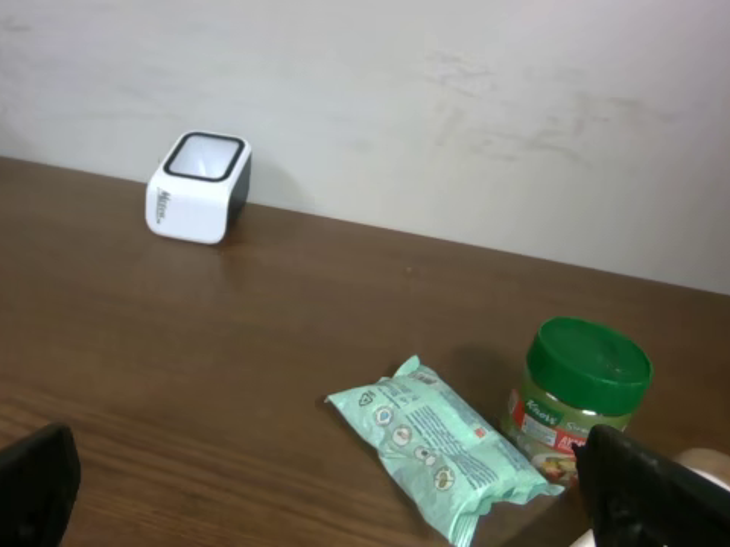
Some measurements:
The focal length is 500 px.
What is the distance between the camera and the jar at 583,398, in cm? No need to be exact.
29 cm.
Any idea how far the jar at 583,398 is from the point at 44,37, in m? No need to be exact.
0.70 m.
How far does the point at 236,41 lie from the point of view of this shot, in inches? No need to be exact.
22 in.
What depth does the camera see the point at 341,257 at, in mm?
542 mm.
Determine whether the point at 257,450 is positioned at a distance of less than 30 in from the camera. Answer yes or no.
Yes.
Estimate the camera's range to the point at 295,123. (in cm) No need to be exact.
59 cm.
